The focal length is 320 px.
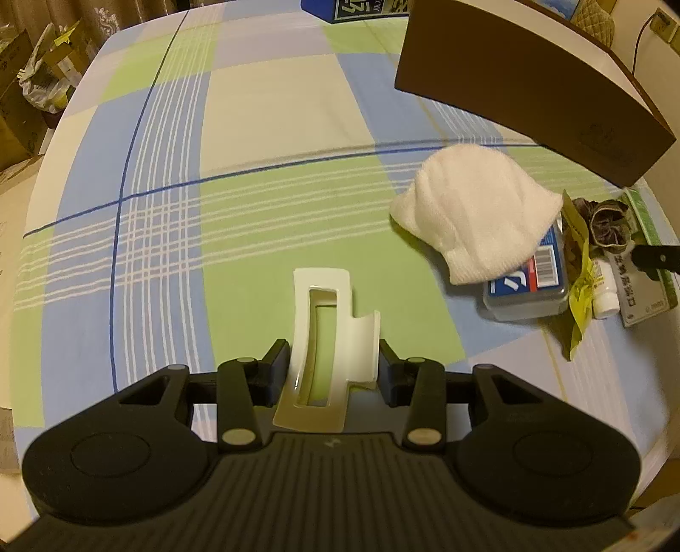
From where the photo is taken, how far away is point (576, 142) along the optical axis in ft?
0.84

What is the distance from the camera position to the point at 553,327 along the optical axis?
7.48 inches

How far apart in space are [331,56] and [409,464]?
0.39m

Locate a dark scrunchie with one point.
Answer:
[606,221]

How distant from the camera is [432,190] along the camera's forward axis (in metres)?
0.17

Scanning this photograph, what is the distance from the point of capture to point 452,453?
0.06 meters

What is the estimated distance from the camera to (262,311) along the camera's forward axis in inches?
7.35

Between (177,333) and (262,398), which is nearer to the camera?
(262,398)

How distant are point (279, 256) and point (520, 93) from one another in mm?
280

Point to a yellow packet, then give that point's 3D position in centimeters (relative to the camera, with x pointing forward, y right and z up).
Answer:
(578, 272), at (15.8, 15.8, -0.3)

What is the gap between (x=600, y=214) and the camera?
0.17 meters

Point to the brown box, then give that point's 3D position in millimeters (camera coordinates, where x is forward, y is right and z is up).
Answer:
(523, 85), at (229, 187, 179)

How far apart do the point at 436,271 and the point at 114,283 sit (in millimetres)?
225

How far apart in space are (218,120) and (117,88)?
0.19 meters

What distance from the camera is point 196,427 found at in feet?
0.48

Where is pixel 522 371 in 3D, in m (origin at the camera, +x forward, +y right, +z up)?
(0.176, 0.128, -0.069)

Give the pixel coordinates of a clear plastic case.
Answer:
(527, 293)

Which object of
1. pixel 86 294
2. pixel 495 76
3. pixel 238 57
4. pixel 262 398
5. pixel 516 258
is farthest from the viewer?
pixel 238 57

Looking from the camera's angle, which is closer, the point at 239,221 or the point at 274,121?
the point at 239,221

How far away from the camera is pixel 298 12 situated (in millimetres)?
373

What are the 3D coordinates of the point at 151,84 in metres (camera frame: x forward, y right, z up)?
(0.279, -0.210, 0.214)

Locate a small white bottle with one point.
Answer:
(606, 293)
